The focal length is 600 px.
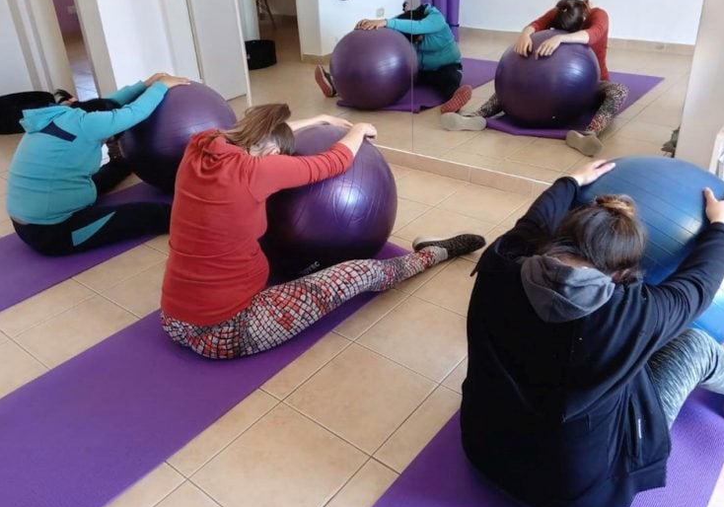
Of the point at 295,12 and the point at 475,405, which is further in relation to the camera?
the point at 295,12

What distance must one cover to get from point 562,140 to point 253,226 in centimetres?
229

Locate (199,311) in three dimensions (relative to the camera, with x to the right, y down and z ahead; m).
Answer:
(-0.56, 0.20, 2.08)

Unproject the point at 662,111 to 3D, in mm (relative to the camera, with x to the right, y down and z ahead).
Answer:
(1634, -770, 3271)

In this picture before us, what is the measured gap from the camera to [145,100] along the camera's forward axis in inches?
114

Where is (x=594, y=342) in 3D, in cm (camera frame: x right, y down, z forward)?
(46, 18, 120)

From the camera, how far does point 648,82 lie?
318cm

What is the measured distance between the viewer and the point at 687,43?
288cm

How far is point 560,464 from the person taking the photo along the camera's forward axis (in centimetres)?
136

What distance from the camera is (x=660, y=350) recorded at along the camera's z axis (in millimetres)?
1670

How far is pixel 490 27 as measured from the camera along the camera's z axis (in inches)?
139

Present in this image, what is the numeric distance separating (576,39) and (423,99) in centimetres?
129

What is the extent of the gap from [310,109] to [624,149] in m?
2.22

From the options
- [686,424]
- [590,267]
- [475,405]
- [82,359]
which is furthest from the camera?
[82,359]

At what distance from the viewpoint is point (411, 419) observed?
1889 mm

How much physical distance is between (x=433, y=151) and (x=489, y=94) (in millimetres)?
568

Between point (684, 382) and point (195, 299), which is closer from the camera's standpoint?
point (684, 382)

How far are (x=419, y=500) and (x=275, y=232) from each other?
115 cm

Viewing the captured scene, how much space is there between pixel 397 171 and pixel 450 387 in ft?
6.52

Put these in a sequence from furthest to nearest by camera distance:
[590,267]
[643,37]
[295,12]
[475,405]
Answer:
[295,12], [643,37], [475,405], [590,267]

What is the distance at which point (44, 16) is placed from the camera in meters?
4.93

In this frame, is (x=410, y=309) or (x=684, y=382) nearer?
(x=684, y=382)

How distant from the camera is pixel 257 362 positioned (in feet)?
7.09
